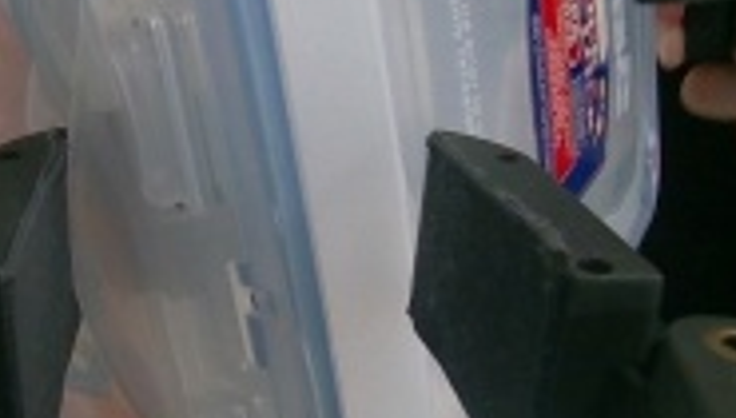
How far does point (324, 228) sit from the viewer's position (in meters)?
0.12

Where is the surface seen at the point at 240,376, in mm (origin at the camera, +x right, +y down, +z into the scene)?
(-17, 22, 114)

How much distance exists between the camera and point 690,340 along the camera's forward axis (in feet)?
0.26

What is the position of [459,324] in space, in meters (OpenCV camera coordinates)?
(0.010, 0.014, 0.105)

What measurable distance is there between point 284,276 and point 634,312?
39mm

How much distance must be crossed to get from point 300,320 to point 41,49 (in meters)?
0.05

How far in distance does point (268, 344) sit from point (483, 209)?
0.104ft

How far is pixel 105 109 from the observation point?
108 millimetres

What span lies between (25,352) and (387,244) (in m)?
0.07

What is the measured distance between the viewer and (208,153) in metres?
0.10

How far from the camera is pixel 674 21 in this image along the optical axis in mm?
310

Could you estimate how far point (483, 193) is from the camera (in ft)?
0.33

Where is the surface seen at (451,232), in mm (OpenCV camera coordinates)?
(9, 3, 107)

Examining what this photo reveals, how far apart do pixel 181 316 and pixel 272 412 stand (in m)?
0.02

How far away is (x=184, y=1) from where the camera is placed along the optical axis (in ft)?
0.31

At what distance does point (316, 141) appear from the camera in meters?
0.12

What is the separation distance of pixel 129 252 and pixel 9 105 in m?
0.03

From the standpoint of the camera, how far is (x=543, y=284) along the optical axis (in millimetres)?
89
